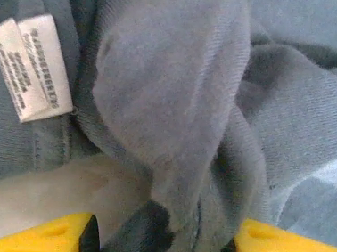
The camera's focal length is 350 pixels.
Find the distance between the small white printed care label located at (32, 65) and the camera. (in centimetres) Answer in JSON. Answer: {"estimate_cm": 9.4}
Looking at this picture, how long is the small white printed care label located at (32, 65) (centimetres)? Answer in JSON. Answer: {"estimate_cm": 2.7}
